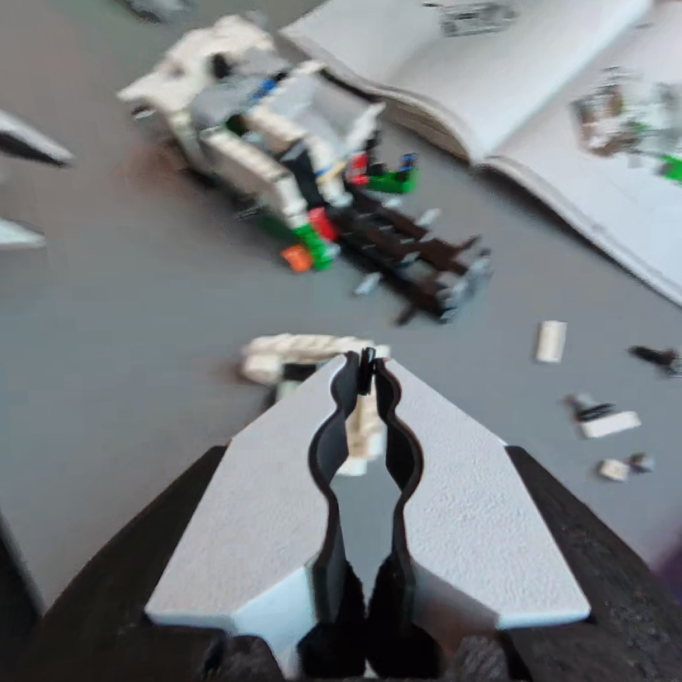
(1) What's the distance from my viewpoint to point (554, 585)?
a: 2.4 in b: 1.1 in
Solution: a
(2) How far is point (564, 593) located from point (517, 299)?
a: 1.5 in b: 2.7 in c: 4.8 in d: 8.4 in
Solution: d
(3) Measure the straight-line distance from point (314, 226) to point (464, 122).
a: 4.4 in b: 2.3 in c: 8.5 in
Solution: a
(4) Which is the far one, point (517, 299) or point (564, 593)?
a: point (564, 593) b: point (517, 299)
Solution: b
(5) Distance of point (31, 331) relative to point (554, 585)?
a: 12.7 in b: 2.9 in c: 6.0 in
Solution: a
(6) Depth estimate for point (314, 226), please.
a: 21.1 in b: 5.6 in c: 10.9 in d: 2.9 in
Solution: c
